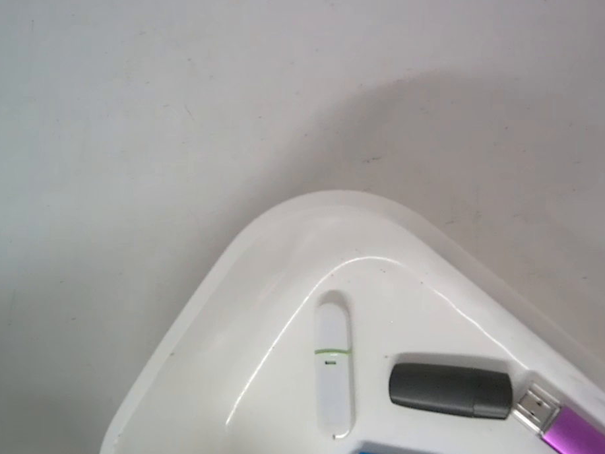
Q: the surface at (45, 124) or the surface at (345, 151) nearer to camera
A: surface at (345, 151)
Q: The surface at (475, 12) is how far from the camera (inches)? Number only.
A: 7.8
Q: Compare the surface at (530, 347) with the surface at (32, 4): which one is closer to the camera?
A: surface at (530, 347)
Q: Which of these two is further from the camera: the surface at (371, 132), the surface at (53, 233)?
A: surface at (53, 233)
Q: What is the distance between the surface at (53, 233) and the surface at (45, 124), measured point to point (inches)? Number only.
A: 2.1
Q: dist the surface at (371, 132) to the surface at (475, 12) (inches)? Number only.
A: 2.6
